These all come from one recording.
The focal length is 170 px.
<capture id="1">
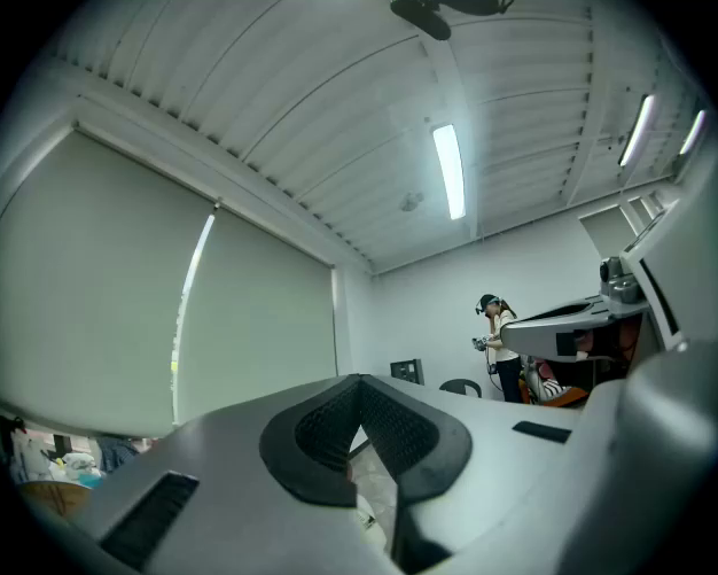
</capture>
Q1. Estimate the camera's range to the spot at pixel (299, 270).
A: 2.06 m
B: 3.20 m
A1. A

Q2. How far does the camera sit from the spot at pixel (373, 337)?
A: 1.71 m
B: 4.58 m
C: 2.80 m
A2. C

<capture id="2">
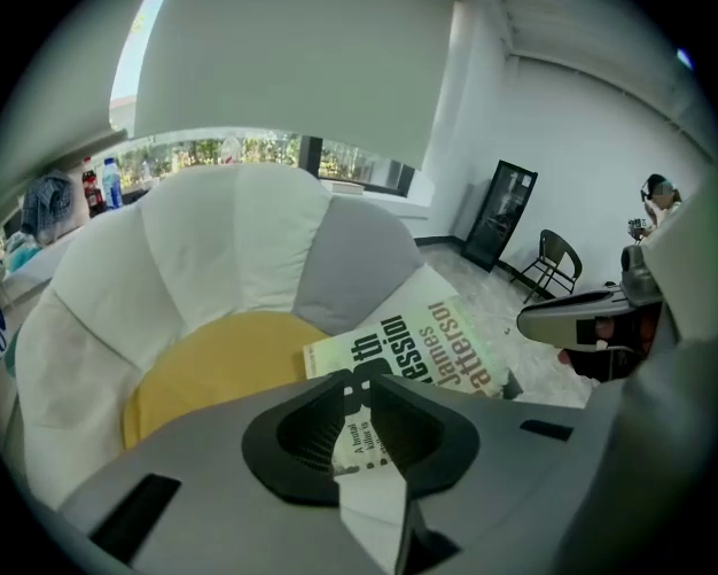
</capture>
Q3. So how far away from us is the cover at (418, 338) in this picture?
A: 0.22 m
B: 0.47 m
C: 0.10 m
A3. A

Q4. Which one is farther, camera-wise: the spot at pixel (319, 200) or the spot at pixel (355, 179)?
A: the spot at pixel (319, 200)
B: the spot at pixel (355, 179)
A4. B

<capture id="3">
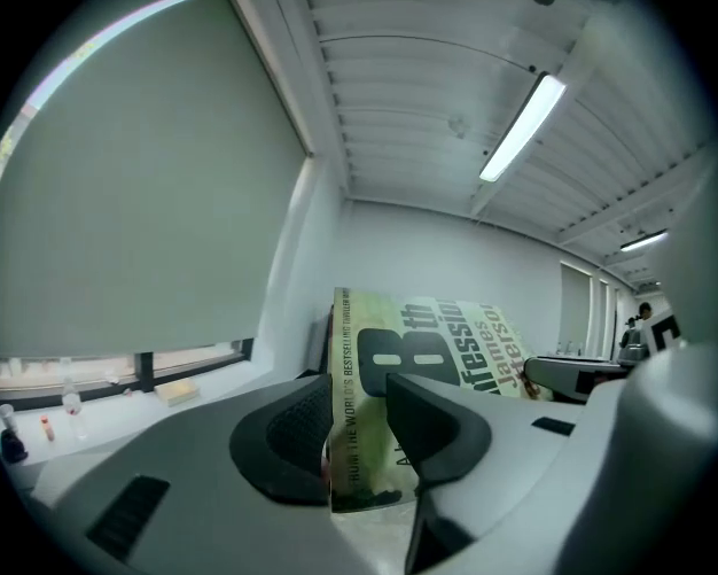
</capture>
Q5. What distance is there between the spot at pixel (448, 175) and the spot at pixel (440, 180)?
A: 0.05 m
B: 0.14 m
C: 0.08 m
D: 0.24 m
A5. B

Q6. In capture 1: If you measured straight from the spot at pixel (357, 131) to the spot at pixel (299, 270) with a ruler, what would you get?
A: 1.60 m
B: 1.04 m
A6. A

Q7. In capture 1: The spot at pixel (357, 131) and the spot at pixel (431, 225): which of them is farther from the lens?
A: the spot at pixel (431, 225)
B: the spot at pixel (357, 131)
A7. A

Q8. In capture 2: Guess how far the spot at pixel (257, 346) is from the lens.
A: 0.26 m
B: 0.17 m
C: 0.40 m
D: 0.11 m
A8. A

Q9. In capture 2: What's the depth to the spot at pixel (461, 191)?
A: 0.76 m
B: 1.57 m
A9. B

